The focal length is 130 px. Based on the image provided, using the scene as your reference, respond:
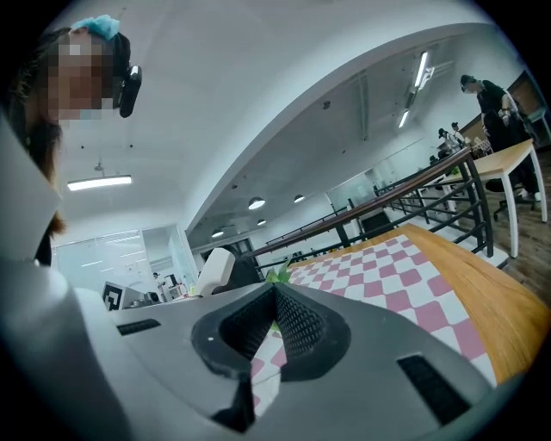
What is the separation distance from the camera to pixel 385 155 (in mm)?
4362

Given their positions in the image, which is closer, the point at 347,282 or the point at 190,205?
the point at 347,282

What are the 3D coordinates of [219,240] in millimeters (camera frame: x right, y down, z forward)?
(-2549, 998, 5720)

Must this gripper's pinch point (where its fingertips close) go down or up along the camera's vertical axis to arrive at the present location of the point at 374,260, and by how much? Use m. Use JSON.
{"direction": "down", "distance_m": 0.141}

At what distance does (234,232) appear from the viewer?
18.977 feet

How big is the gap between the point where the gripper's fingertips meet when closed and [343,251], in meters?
0.890

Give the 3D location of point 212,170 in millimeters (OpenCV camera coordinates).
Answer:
(-1042, -818, 1962)

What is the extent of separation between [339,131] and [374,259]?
16.058 feet

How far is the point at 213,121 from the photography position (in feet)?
5.978

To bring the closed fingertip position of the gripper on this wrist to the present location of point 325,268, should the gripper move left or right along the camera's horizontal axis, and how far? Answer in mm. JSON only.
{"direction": "right", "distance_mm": 313}

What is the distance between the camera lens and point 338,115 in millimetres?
3019

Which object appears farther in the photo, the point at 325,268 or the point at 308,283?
the point at 325,268

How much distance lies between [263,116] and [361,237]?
5.189 feet

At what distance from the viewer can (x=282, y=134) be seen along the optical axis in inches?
127.26

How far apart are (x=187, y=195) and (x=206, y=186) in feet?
3.794

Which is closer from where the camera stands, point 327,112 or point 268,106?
point 268,106

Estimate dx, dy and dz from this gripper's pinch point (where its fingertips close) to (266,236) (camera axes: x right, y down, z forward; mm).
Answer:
(-429, 835, 6534)

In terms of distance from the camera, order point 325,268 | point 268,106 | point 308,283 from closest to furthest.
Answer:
point 308,283 < point 325,268 < point 268,106

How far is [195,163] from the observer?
7.787 feet

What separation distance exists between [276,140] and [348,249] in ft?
11.668

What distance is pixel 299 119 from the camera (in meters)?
2.873

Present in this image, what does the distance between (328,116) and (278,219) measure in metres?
4.890

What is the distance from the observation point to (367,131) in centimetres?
385.6

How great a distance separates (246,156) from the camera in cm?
157.1

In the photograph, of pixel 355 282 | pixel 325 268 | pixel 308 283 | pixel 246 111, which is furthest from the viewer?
pixel 246 111

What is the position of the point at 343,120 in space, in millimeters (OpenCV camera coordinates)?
(2183, -3138, 3230)

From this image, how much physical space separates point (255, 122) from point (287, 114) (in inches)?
15.79
